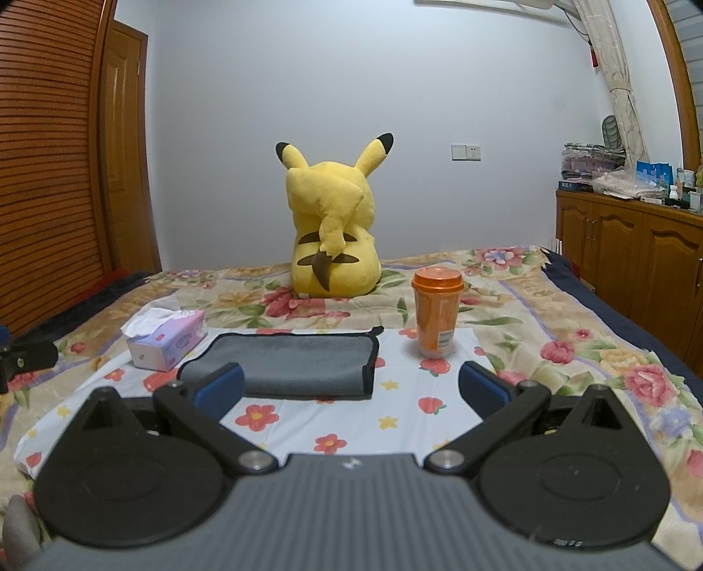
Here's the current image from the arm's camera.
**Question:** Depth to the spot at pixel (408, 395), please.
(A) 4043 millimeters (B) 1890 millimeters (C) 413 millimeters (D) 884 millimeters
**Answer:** C

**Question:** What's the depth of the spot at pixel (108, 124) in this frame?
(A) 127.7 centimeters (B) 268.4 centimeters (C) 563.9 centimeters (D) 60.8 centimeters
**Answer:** A

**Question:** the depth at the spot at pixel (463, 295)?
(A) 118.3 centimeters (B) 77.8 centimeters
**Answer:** B

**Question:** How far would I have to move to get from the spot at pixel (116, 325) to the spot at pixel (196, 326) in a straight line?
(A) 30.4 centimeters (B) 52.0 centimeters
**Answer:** A

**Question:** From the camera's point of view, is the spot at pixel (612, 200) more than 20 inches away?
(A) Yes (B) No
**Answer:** A

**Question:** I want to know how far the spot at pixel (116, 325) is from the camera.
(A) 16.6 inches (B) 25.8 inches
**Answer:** B

